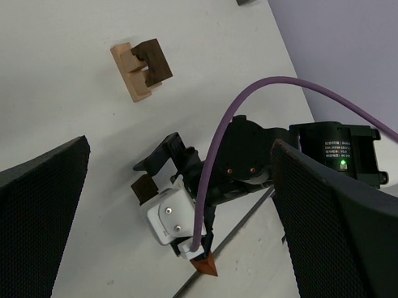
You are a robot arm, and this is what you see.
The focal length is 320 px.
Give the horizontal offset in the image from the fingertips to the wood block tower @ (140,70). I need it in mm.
Left: 72 mm.
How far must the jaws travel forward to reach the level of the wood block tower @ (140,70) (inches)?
About 10.3 in.
